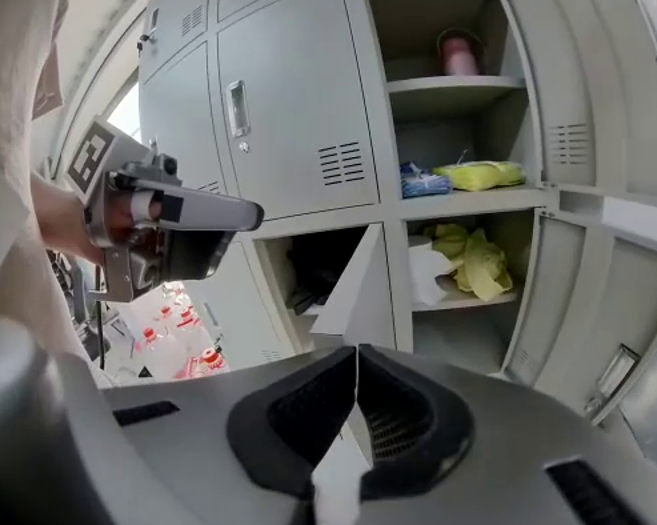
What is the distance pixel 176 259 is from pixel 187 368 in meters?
0.870

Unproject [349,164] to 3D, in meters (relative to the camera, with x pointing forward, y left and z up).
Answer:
(0.293, -0.031, 0.154)

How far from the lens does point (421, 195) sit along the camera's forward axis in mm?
307

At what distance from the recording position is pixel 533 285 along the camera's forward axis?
0.268 meters

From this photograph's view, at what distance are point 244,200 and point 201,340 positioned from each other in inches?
45.42

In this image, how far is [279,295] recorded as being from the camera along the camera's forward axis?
46.7 centimetres

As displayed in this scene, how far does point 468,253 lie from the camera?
40.6 centimetres

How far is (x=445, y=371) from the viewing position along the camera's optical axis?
73mm

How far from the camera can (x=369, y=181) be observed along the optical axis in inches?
11.62

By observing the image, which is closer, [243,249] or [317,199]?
[317,199]

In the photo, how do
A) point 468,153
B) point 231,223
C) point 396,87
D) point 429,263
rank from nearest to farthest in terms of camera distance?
point 231,223 → point 396,87 → point 429,263 → point 468,153

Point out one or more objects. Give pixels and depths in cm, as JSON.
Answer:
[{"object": "grey lockers", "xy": [289, 104], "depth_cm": 27.7}]

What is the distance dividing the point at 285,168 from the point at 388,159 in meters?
0.173

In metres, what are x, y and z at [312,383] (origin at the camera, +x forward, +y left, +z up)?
(0.077, 0.007, -0.049)

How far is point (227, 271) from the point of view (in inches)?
18.30

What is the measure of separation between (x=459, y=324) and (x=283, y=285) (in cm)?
55.7

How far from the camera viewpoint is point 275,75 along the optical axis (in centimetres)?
26.1

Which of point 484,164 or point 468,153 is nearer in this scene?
point 484,164
